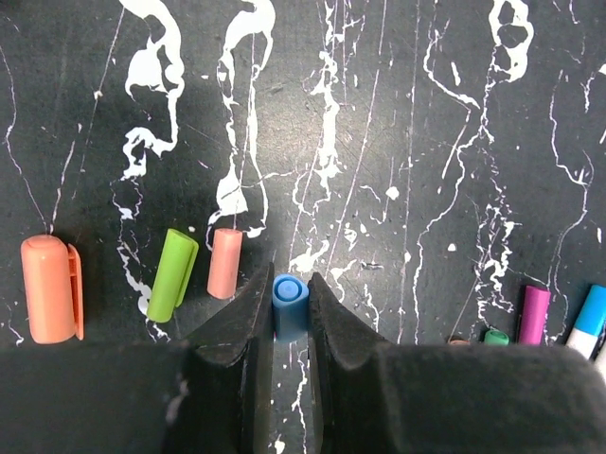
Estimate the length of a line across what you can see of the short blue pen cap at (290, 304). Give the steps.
True span ~ 2.5 cm
Opposite edges: (290, 275), (290, 341)
Span in pixels = 341 - 275 = 66 px
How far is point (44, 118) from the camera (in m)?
0.14
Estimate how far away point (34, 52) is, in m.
0.14
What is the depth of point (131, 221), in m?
0.16
